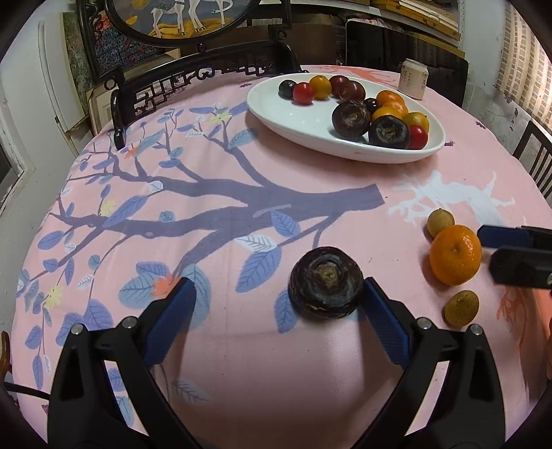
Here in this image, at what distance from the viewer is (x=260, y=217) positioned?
0.15m

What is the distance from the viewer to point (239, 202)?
0.16 meters

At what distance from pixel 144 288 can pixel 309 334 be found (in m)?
0.11

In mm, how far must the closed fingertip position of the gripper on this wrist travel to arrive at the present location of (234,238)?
38

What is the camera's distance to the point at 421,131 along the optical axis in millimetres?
168

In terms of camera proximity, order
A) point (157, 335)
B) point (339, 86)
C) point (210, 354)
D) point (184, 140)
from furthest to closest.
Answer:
point (339, 86)
point (184, 140)
point (210, 354)
point (157, 335)

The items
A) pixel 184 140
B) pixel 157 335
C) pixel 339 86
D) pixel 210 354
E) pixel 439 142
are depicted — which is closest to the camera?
pixel 157 335

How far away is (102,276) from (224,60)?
407mm

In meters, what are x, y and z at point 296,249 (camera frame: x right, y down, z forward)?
(0.014, 0.020, 0.136)

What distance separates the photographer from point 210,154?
207mm

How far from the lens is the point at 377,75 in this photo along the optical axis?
454 millimetres

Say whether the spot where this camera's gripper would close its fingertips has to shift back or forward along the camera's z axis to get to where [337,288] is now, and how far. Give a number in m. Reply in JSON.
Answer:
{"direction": "back", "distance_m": 0.033}

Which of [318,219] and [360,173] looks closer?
[318,219]

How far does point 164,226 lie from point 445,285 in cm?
21.8

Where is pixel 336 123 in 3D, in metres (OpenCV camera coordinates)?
(0.062, -0.097, 0.195)

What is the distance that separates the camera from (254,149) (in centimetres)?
20.5

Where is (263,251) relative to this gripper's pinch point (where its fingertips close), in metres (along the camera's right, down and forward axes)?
(-0.008, -0.014, 0.005)

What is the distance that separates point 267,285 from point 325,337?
0.05m

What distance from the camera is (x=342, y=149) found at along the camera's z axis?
15.6cm

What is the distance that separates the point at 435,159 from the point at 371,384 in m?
0.25

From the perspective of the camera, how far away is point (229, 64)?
33.3 centimetres

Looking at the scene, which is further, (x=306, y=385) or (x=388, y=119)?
(x=388, y=119)

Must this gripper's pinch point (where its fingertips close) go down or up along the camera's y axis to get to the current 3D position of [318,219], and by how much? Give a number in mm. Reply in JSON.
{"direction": "up", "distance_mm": 35}

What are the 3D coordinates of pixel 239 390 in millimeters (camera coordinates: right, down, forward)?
(-19, 89, 83)

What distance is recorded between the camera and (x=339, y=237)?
140mm

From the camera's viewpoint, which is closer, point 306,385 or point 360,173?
point 306,385

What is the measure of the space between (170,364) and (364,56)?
290.5 centimetres
